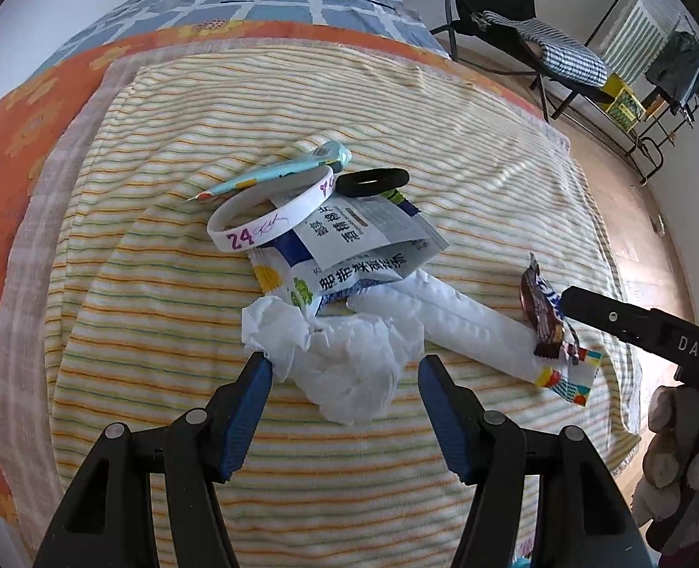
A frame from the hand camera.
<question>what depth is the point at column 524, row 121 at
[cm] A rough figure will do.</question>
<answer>32 centimeters</answer>
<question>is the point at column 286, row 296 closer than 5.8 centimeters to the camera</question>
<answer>nope</answer>
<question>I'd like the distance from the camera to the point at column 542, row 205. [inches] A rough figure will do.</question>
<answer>10 inches</answer>
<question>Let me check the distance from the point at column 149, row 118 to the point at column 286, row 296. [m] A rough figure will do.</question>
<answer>0.19 meters</answer>
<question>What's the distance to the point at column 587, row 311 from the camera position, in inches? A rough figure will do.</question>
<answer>5 inches</answer>
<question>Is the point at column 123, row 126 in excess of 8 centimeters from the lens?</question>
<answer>yep</answer>
